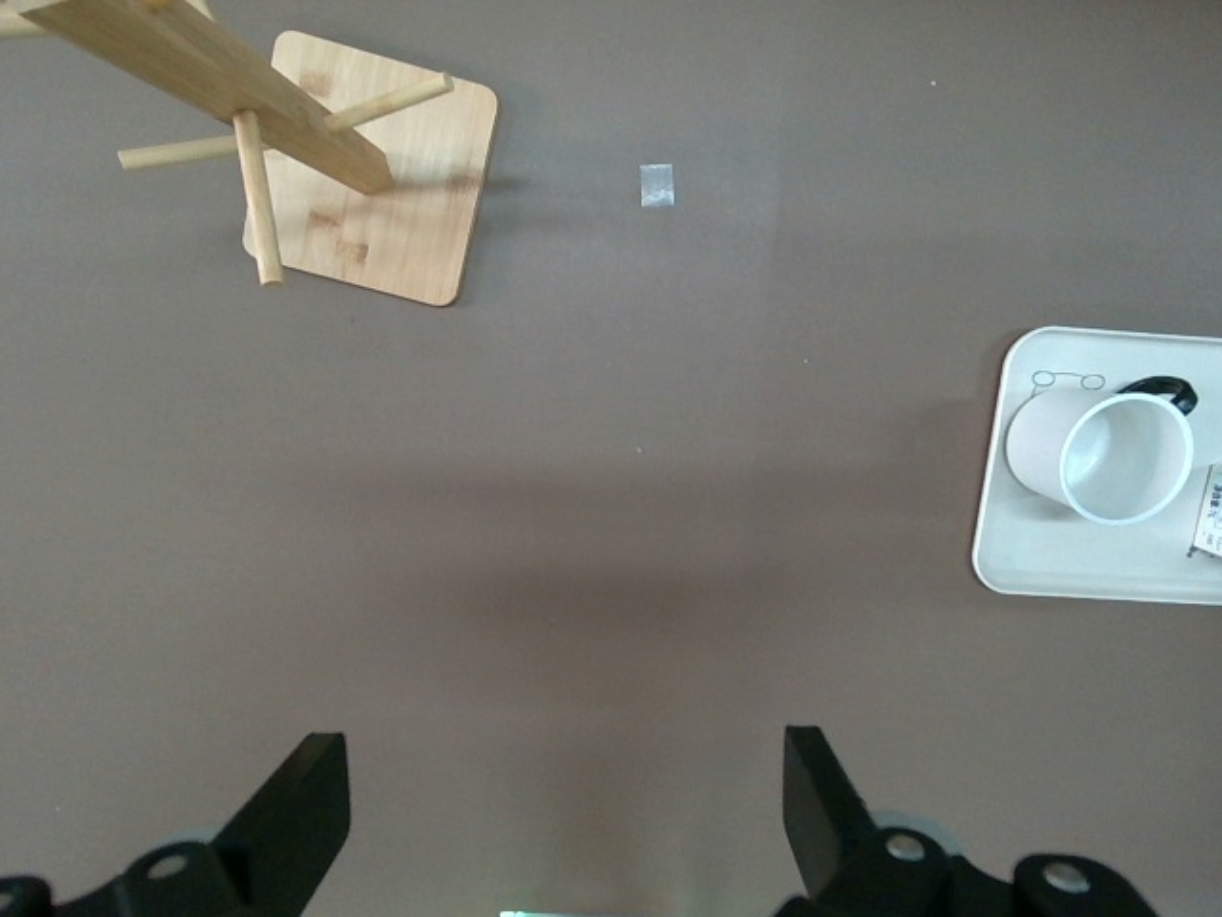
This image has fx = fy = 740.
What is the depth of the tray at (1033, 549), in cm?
61.4
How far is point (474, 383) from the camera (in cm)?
57.5
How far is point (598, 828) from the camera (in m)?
0.65
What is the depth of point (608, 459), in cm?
58.9
